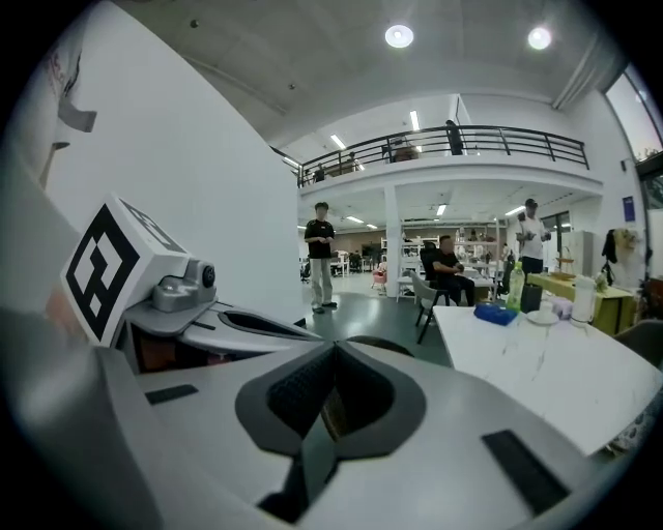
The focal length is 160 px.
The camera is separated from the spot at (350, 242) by 290.8 in.
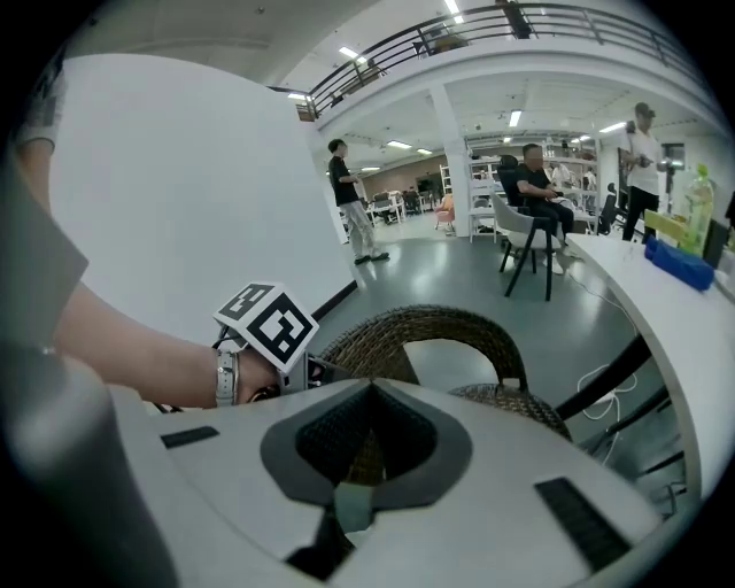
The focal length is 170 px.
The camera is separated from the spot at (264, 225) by 43.5 in.
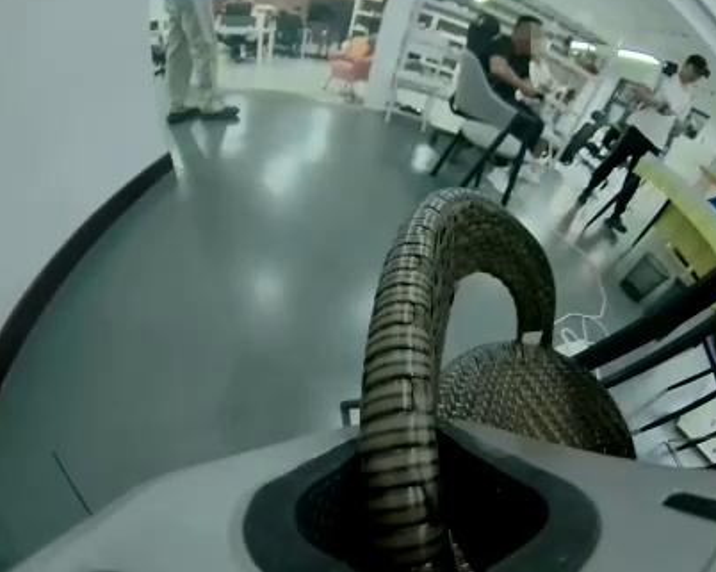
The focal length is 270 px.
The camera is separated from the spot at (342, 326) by 34.5 in.
